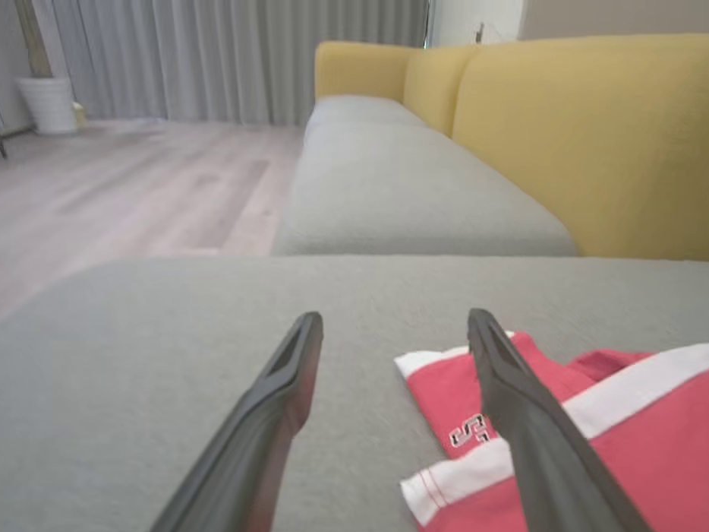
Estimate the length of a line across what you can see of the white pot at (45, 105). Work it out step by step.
True size ≈ 28.6 cm
Endpoints: (28, 108), (72, 101)
Size in the image = sqrt((72 - 28)^2 + (108 - 101)^2) = 45 px
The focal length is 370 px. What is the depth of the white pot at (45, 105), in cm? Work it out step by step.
Depth = focal length * true size / size in the image = 370 * 28.6 / 45 = 235.2 cm
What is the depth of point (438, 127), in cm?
170.1
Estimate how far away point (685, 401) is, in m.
0.196
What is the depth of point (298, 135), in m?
3.069
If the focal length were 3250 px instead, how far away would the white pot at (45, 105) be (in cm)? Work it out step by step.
Depth = focal length * true size / size in the image = 3250 * 28.6 / 45 = 2065.6 cm
